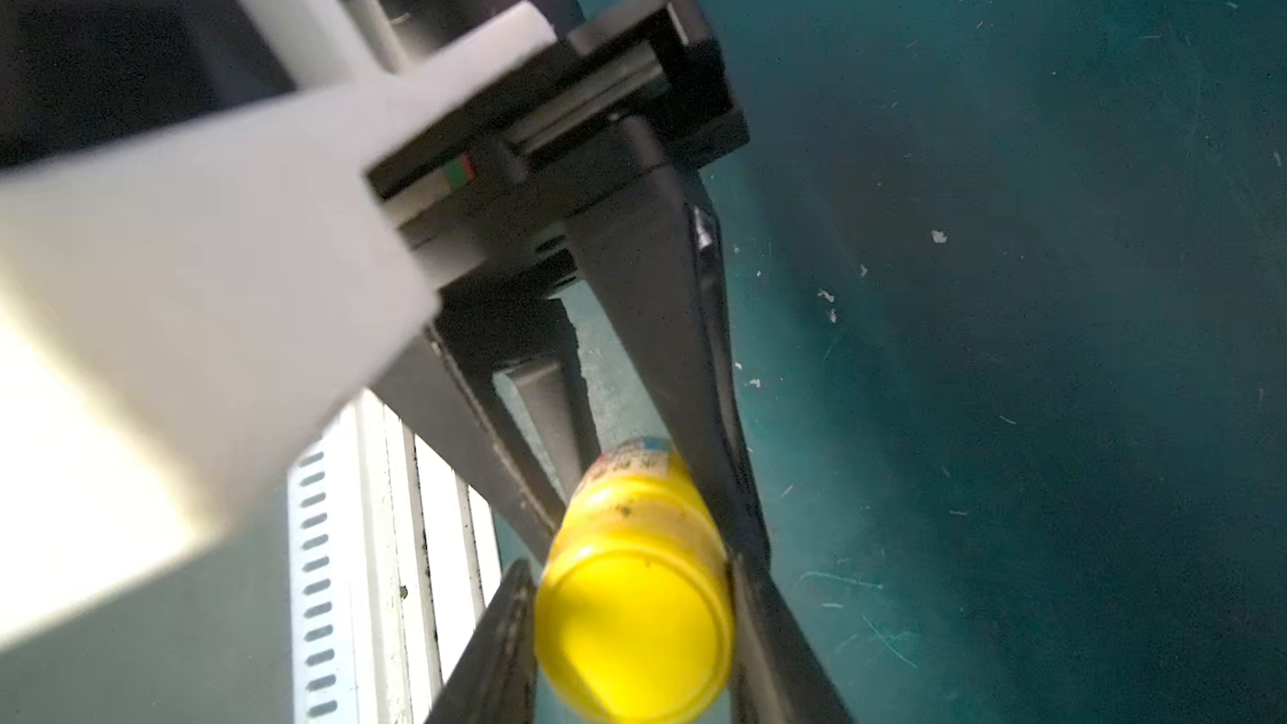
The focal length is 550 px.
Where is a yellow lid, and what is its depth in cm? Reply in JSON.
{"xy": [636, 643], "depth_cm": 8.4}
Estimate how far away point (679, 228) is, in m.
0.097
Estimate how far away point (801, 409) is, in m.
0.267
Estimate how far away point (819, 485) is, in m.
0.255
